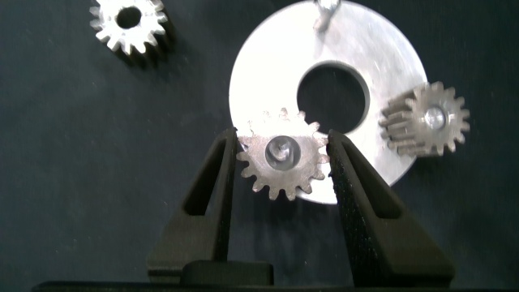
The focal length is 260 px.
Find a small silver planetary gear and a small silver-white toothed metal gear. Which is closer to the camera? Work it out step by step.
Small silver planetary gear: pixel (132, 23), depth ≈ 15.7 cm
Small silver-white toothed metal gear: pixel (281, 146), depth ≈ 11.8 cm
Comparison: 11.8 < 15.7
Closer: small silver-white toothed metal gear
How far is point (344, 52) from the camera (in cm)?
17.5
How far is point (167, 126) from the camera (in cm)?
16.9
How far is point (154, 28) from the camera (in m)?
0.15
